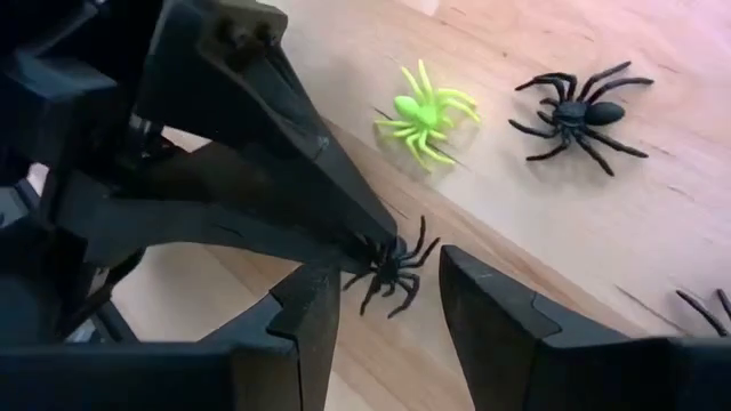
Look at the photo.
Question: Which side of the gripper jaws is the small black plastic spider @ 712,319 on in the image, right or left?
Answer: right

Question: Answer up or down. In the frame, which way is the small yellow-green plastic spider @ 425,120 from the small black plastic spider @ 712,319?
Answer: up

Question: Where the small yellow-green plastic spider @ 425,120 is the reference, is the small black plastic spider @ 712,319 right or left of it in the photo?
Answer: right

